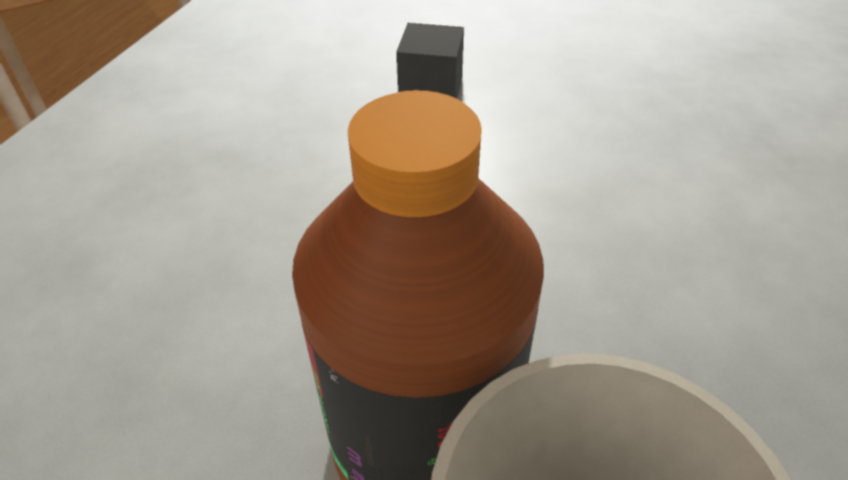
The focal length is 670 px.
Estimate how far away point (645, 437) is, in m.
0.178
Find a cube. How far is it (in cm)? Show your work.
Location: (430, 58)
Edge pixels: (396, 57), (462, 62)
Span in the image = √((462 - 396)² + (62 - 57)²) = 66 px
True span ≈ 3.8 cm
Depth = focal length × true span / span in the image = 670 × 3.8 / 66 = 38.6 cm
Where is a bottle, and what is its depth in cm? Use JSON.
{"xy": [412, 287], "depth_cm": 15.4}
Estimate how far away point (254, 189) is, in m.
0.350
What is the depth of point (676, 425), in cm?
16.9
